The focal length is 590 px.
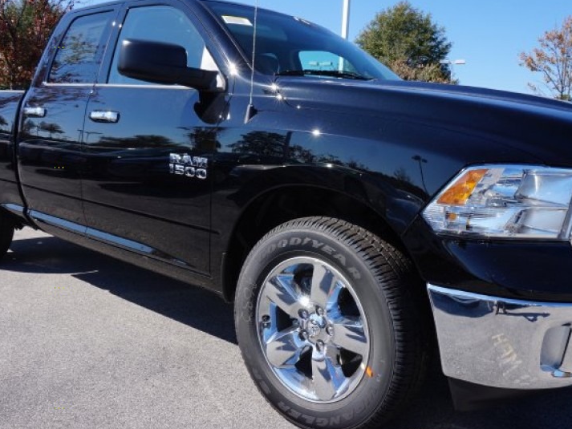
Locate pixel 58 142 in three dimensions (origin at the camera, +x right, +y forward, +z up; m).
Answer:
(-1.40, 3.66, 0.45)

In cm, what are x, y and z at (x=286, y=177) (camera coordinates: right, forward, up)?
(0, 240, 15)

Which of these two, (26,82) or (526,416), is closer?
(526,416)

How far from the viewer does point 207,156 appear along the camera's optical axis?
2720 mm

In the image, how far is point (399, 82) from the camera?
285cm

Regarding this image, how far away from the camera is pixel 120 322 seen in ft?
12.0

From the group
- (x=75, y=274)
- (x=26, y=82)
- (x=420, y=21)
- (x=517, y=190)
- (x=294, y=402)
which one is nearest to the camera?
(x=517, y=190)

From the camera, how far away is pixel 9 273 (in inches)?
184

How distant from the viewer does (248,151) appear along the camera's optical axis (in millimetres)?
2549

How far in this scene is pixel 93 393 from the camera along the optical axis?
2.72 meters

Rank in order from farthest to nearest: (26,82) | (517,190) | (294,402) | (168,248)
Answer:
(26,82)
(168,248)
(294,402)
(517,190)

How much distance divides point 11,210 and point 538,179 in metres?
3.73

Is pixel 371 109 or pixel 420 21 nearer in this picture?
pixel 371 109

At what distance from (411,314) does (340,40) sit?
2241mm

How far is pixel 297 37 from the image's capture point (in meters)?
3.38

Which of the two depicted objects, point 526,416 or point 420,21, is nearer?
point 526,416

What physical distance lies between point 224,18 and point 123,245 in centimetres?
136

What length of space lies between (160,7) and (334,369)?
7.37 ft

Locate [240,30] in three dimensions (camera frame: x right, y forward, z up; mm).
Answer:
(-238, 3038, 964)

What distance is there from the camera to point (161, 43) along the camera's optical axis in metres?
2.62

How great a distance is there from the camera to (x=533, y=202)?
75.5 inches

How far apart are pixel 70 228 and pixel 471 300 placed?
2.66 meters

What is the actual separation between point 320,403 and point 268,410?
14.3 inches
